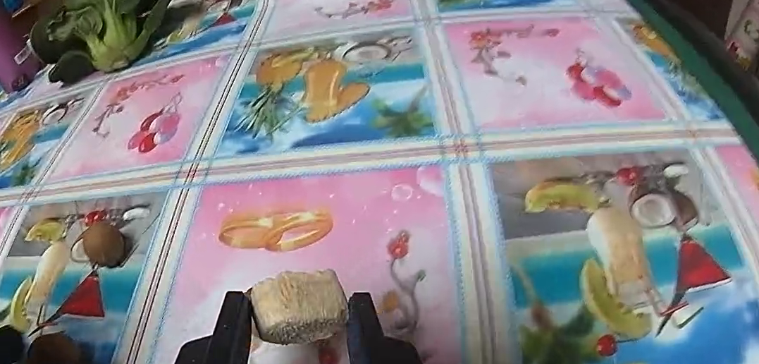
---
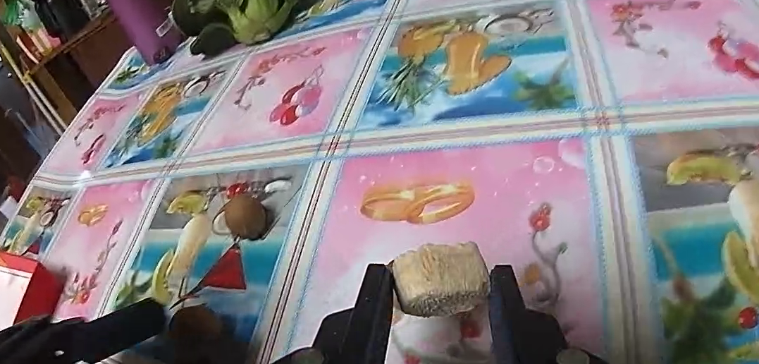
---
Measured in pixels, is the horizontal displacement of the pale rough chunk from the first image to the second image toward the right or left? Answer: right
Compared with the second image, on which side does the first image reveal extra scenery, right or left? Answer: right
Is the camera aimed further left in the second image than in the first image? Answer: yes
